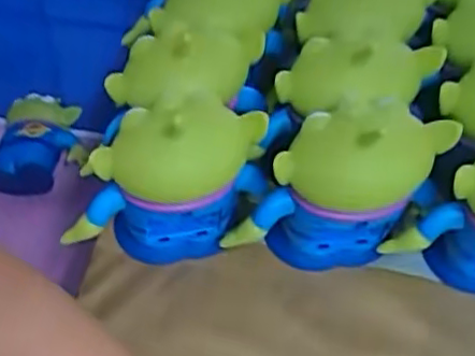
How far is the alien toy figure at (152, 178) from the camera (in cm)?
49.1
